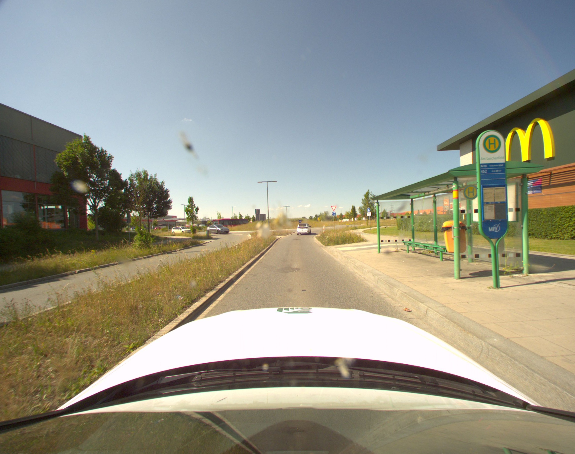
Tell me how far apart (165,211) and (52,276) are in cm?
2112

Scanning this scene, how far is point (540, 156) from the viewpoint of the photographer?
50.1 feet

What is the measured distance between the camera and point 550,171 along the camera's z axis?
14.6 metres

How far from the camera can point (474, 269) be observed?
17.9 feet

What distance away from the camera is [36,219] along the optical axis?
14.4m

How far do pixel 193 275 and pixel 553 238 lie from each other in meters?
14.7

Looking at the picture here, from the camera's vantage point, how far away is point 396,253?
8.82m

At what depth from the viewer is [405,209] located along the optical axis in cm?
932

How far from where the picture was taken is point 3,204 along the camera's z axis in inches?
707

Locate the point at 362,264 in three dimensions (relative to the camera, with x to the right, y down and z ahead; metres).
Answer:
(2.40, 1.28, 7.23)

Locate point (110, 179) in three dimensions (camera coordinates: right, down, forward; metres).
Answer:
(-15.59, -3.97, 18.55)

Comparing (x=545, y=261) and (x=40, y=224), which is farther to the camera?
(x=40, y=224)

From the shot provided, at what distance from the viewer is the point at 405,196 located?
366 inches

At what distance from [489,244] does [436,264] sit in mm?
5234

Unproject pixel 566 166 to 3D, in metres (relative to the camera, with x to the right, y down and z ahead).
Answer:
(16.67, -3.57, 13.07)

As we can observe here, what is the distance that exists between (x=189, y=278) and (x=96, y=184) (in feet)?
63.6

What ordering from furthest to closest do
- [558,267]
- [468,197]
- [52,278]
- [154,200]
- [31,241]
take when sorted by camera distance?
[154,200] → [31,241] → [52,278] → [558,267] → [468,197]

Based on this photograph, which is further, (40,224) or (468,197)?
(40,224)

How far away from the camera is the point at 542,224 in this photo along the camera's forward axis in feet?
32.7

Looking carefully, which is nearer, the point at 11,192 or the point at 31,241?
the point at 31,241

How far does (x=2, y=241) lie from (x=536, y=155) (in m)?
33.9

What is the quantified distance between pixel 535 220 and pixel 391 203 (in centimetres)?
738

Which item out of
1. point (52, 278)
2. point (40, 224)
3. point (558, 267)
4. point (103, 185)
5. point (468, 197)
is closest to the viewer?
point (468, 197)
